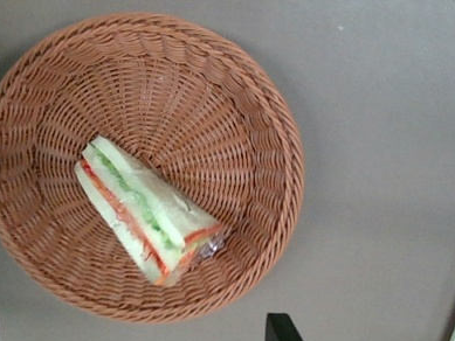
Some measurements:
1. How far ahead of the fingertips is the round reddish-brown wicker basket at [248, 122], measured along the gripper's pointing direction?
0.271 meters
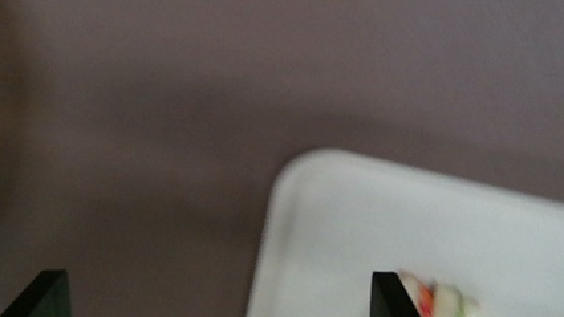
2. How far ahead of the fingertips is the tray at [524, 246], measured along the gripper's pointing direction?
0.102 meters
